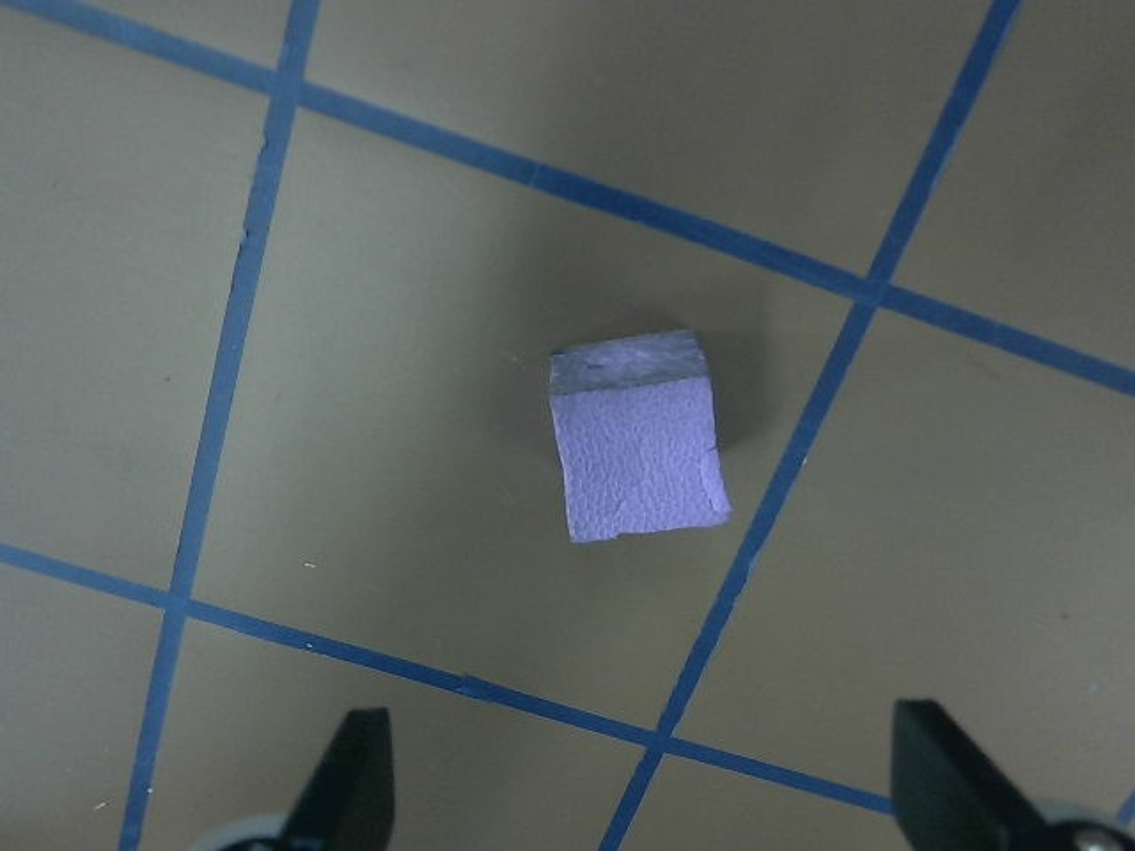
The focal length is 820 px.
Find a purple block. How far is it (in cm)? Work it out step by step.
Pixel: (639, 460)
Endpoints: (557, 448), (715, 425)
Size in pixels = sqrt((715 - 557)^2 + (448 - 425)^2) = 160 px
Physical size ≈ 5.5 cm
Depth = focal length * physical size / size in pixels = 820 * 5.5 / 160 = 28.2 cm
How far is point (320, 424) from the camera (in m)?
0.343
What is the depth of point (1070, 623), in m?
0.366
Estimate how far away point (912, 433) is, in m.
0.336
